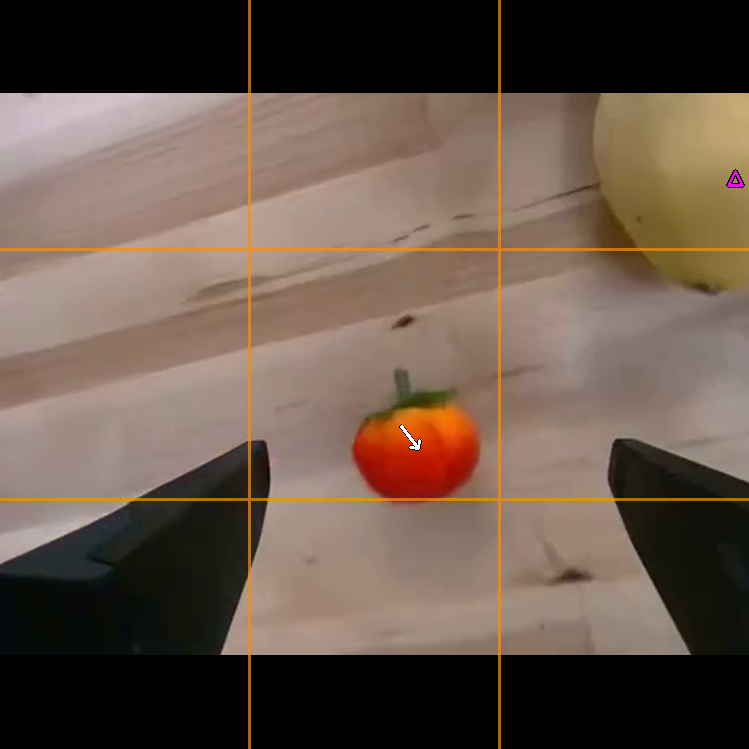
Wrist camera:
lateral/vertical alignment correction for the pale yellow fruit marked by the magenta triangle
Right by 2.0 inches, up by 2.3 inches.
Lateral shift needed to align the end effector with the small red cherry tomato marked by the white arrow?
Left by 0.2 inches.
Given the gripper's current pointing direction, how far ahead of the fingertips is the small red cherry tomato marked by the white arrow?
0.8 inches.
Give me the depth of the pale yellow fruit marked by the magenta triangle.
3.7 inches.
